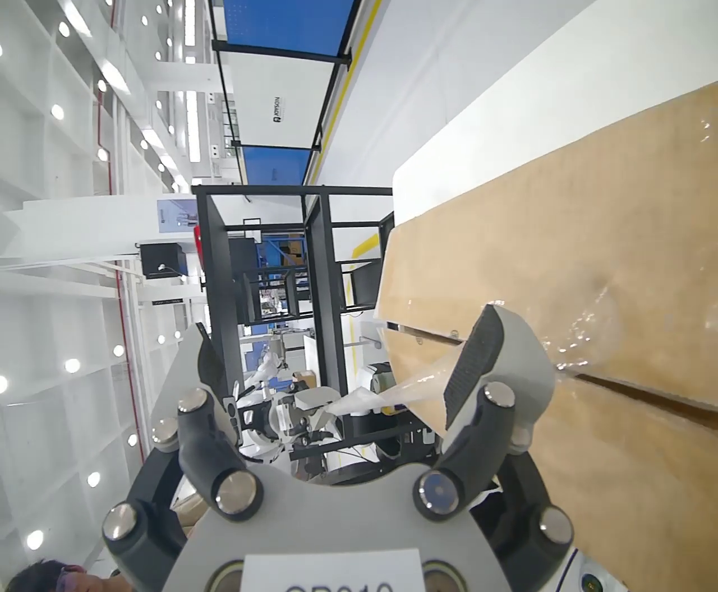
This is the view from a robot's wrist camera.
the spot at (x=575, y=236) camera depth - 13.2 cm
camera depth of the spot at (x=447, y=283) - 23.2 cm
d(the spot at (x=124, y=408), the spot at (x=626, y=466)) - 602.7 cm
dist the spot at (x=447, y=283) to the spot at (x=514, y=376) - 16.2 cm
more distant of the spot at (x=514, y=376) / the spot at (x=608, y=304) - The spot at (x=608, y=304)
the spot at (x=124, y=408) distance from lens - 431.2 cm
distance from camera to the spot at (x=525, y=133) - 32.4 cm
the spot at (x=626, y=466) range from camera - 11.6 cm
